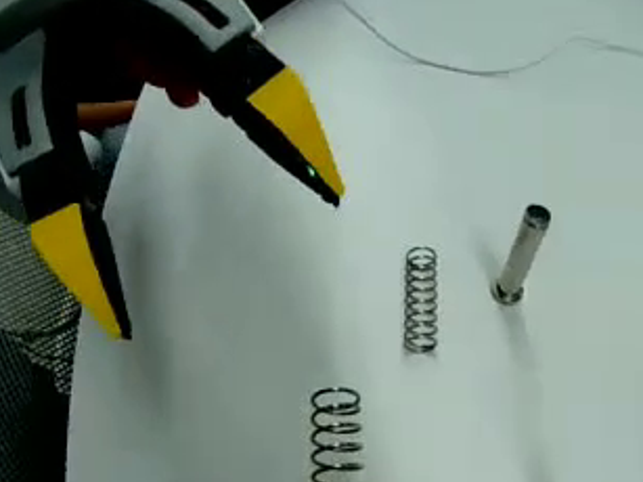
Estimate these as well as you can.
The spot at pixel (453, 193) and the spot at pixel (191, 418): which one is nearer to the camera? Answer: Closer: the spot at pixel (191, 418)
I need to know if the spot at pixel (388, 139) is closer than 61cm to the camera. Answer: yes
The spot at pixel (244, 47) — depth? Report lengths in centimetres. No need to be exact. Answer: Somewhere near 14cm.
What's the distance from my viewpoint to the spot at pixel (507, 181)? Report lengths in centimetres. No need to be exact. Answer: It's roughly 26cm from the lens.
